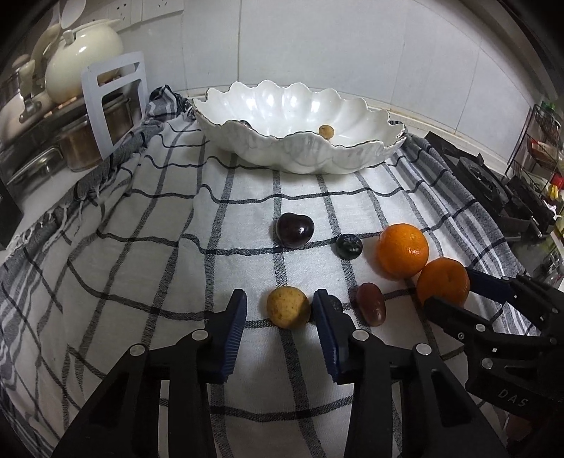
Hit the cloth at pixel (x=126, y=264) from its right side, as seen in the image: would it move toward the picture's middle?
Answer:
no
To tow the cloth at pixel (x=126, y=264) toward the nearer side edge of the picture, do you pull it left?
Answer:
yes
